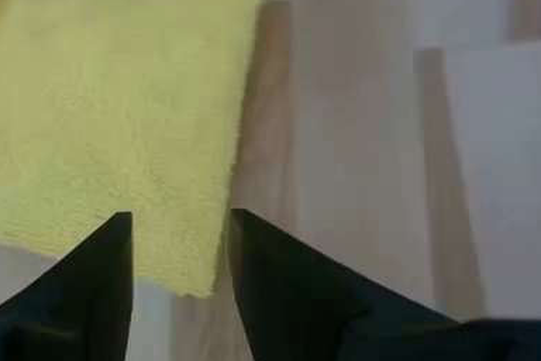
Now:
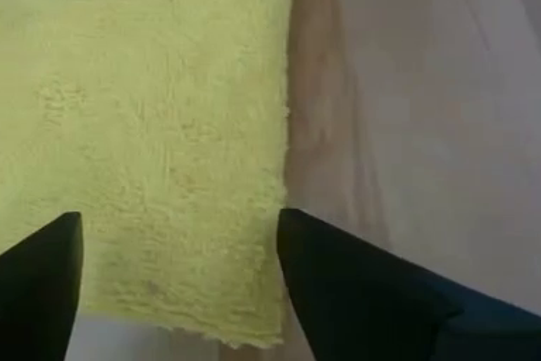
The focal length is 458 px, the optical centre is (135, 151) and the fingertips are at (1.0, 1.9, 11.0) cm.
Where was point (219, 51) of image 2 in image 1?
[192, 85]
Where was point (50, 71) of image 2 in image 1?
[65, 80]
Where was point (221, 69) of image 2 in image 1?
[193, 100]
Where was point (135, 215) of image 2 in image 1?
[122, 200]
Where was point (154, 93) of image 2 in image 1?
[142, 111]
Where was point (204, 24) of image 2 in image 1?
[184, 61]
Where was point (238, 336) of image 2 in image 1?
[183, 289]
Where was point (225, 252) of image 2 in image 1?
[181, 233]
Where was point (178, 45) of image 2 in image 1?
[163, 76]
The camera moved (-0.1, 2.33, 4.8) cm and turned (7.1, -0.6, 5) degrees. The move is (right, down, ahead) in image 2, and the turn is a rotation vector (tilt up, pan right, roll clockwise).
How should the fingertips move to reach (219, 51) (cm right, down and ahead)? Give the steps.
Same point in image 1: (192, 85)
Lens distortion: small
With the camera's turn undone = (192, 85) rotated by (-7.1, 0.6, -5) degrees = (193, 137)
Shift in y = 137 − 51 = 86 px
Pixels from centre = 137 − 151 = -14 px
Depth = (focal length × move down − pixels from centre × move ahead) ÷ shift = (458 × 2.33 − (-14) × 4.8) ÷ 86 = (1067.14 − (-67.2)) ÷ 86 = 1134.34 ÷ 86 = 13.2 cm
Right of the camera = (x − centre x) × depth ÷ focal length = (219 − 135) × 13.2 ÷ 458 = 2.4 cm
Down from the camera = (y − centre y) × depth ÷ focal length = (51 − 151) × 13.2 ÷ 458 = -2.9 cm
From the fingertips = (right, down, depth) − fingertips = (2.4, -2.9, 13.2) − (1.0, 1.9, 11.0) = (1.4, -4.8, 2.2) cm
Would the fingertips close on that exact spot? no
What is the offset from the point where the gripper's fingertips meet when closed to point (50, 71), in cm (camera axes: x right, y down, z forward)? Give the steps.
Same point in image 1: (65, 80)
Lens distortion: small
With the camera's turn undone = (65, 80) rotated by (-7.1, 0.6, -5) degrees = (67, 143)
Shift in y = 143 − 71 = 72 px
Pixels from centre = 143 − 151 = -8 px
Depth = (focal length × move down − pixels from centre × move ahead) ÷ shift = (458 × 2.33 − (-8) × 4.8) ÷ 72 = (1067.14 − (-38.4)) ÷ 72 = 1105.54 ÷ 72 = 15.4 cm
Right of the camera = (x − centre x) × depth ÷ focal length = (50 − 135) × 15.4 ÷ 458 = -2.9 cm
Down from the camera = (y − centre y) × depth ÷ focal length = (71 − 151) × 15.4 ÷ 458 = -2.7 cm
From the fingertips = (right, down, depth) − fingertips = (-2.9, -2.7, 15.4) − (1.0, 1.9, 11.0) = (-3.9, -4.6, 4.4) cm
Would the fingertips close on that exact spot? no
